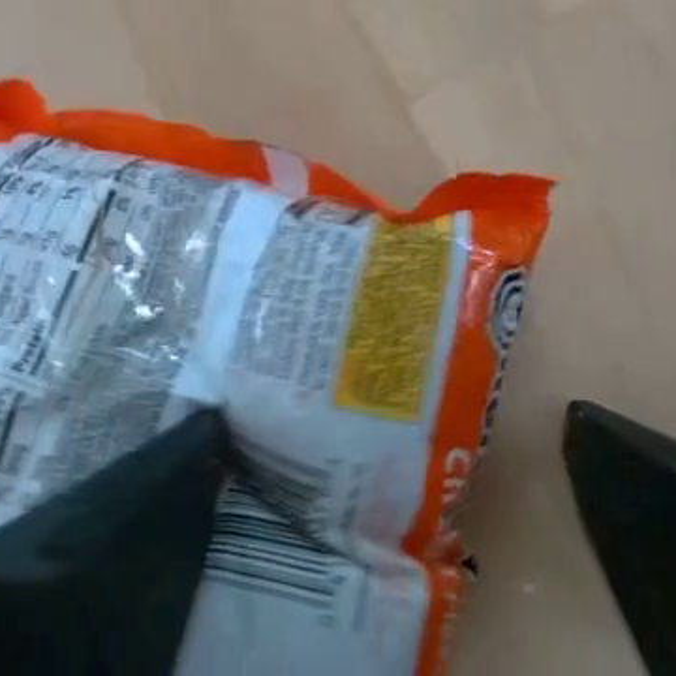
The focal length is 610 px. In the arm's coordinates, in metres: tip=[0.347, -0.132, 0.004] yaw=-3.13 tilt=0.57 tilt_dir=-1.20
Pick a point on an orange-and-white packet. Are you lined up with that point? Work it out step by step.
Orange-and-white packet: at (205, 357)
Spot straight below the gripper: (392, 437)
Error right in the picture ≈ -0.026 m
Error up in the picture ≈ 0.012 m
Picture right, in the arm's axes = (cos(yaw), sin(yaw)) = (cos(-3.13), sin(-3.13)) = (-1.000, -0.012)
Picture up, in the arm's axes = (-sin(yaw), cos(yaw)) = (0.012, -1.000)
Move = error right * picture right + error up * picture up = -0.026 * (-1.000, -0.012) + 0.012 * (0.012, -1.000) = (0.026, -0.012) m
New position = tip + move = (0.347, -0.132) + (0.026, -0.012) = (0.373, -0.144) m
Length of the move = sqrt(0.026^2 + (-0.012)^2) = 0.029 m
Lined up (within 0.02 m)? 0.029 >= 0.02, so no
